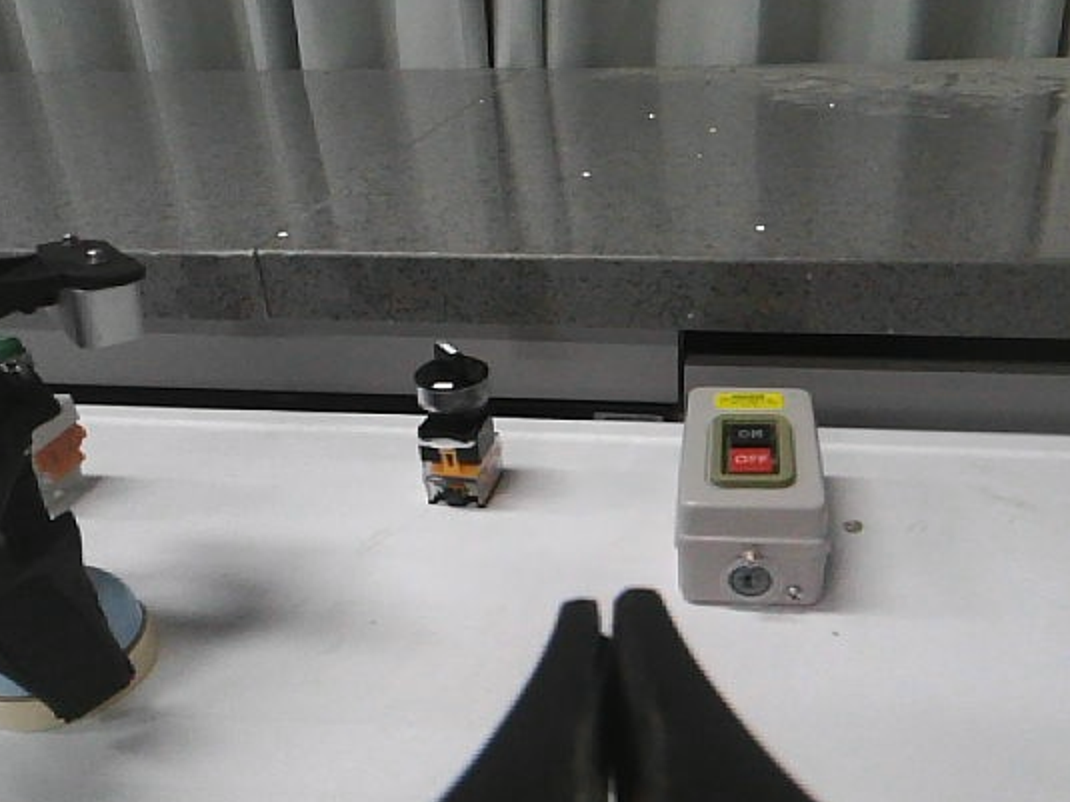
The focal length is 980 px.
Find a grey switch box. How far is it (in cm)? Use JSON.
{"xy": [753, 525], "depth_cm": 37.6}
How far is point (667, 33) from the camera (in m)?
1.100
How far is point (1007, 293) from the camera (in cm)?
46.8
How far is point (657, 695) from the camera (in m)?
0.088
